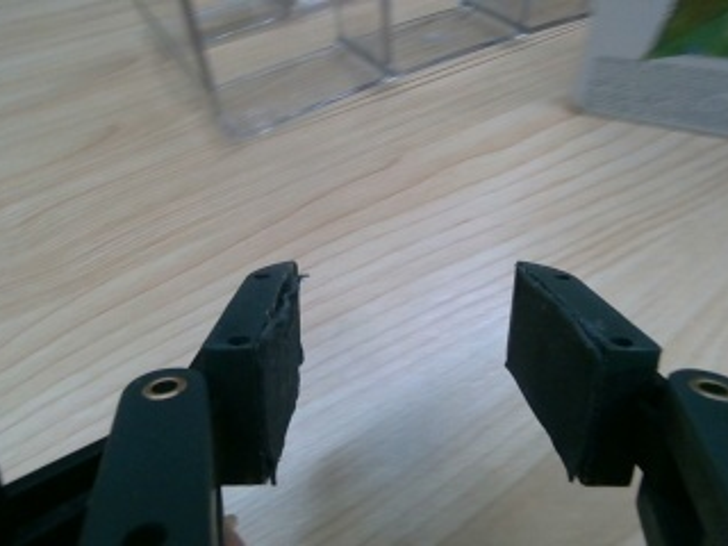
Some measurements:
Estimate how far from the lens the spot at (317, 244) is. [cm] 17.0 cm.
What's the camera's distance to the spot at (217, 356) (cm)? 7.0 cm.
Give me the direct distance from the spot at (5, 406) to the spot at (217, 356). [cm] 10.6 cm.
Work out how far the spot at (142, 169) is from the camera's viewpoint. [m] 0.203 m.
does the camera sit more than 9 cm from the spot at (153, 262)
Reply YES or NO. YES.
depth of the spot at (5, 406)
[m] 0.135 m.
